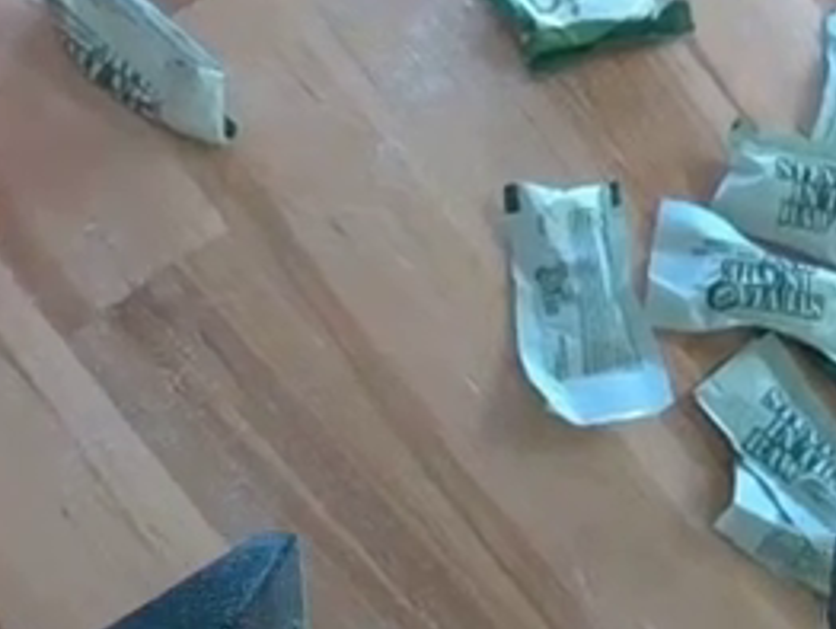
Tell me how long the pale green sachet seen at (x=588, y=356) is, end to end. Use m.
Answer:
0.061 meters end to end.
Please report the distance between the lens and the pale green sachet seen at (x=588, y=356). Use m.
Answer:
It's about 0.250 meters away.
the pale green sachet seen at (x=588, y=356) broader than 0.06 meters
(Y/N)
Answer:
N
